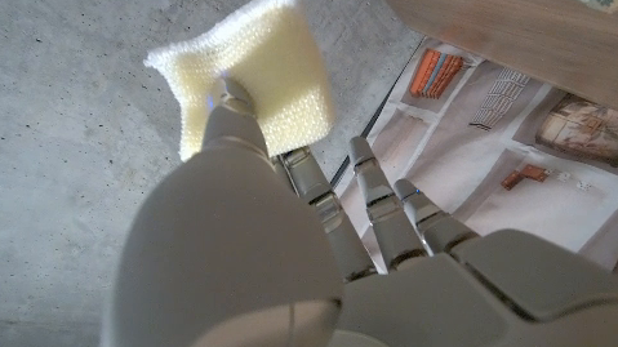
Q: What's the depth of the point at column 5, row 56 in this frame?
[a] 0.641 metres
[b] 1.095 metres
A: [a] 0.641 metres
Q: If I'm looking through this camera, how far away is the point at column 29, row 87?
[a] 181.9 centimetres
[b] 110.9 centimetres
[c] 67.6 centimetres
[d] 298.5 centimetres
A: [c] 67.6 centimetres
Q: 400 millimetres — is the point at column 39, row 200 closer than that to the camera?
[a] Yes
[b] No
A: [b] No
